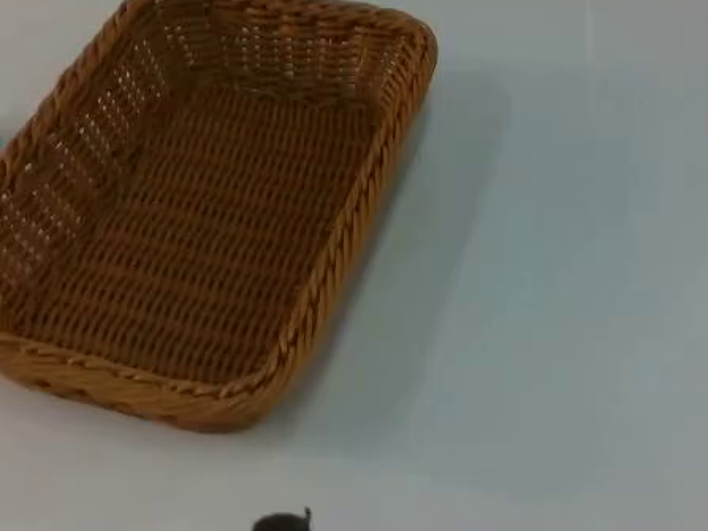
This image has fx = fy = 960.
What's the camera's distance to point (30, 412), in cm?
47.2 cm from the camera.
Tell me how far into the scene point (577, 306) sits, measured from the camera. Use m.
The camera is 0.505 m from point (577, 306).
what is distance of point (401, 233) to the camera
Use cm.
I'd say 54.7 cm.
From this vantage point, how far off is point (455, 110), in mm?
It's 620 mm away.
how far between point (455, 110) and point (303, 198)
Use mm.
Roughly 129 mm.
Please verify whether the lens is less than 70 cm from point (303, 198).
Yes
